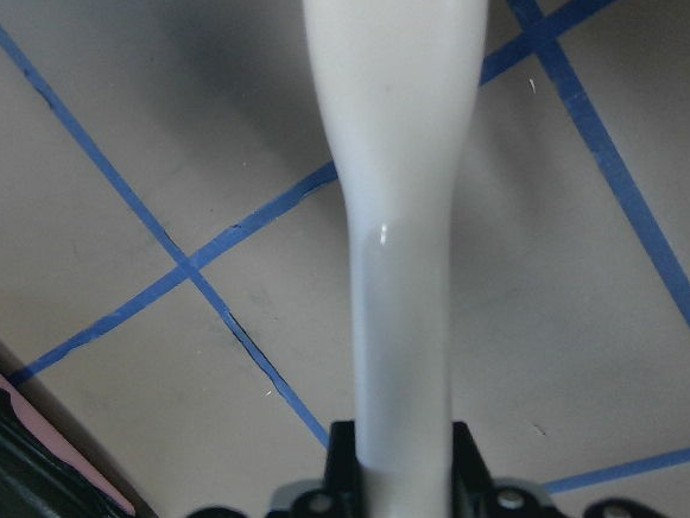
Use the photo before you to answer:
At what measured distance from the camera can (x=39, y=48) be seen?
310mm

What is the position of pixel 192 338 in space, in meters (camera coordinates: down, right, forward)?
(0.053, -0.102, 0.375)

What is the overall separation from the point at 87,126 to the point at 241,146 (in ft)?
0.33

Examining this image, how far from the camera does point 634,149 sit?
0.24m

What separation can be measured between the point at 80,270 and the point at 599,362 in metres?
0.33

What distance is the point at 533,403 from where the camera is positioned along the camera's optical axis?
1.034 feet

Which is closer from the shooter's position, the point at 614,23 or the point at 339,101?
the point at 339,101

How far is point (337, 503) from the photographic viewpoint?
4.50 inches

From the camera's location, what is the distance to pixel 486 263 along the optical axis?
0.936 ft

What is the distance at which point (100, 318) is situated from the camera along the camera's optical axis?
39.5cm

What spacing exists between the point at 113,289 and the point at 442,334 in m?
0.31

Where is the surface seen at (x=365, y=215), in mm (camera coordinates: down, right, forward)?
(-10, 5, 129)

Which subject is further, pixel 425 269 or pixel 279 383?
pixel 279 383

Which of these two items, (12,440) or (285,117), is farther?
(12,440)

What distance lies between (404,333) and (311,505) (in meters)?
0.04

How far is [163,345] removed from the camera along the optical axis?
1.270 ft

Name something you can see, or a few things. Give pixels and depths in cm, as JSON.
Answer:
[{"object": "brush handle", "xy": [396, 208], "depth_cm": 12.6}]

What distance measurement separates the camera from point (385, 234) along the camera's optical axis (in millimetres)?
127
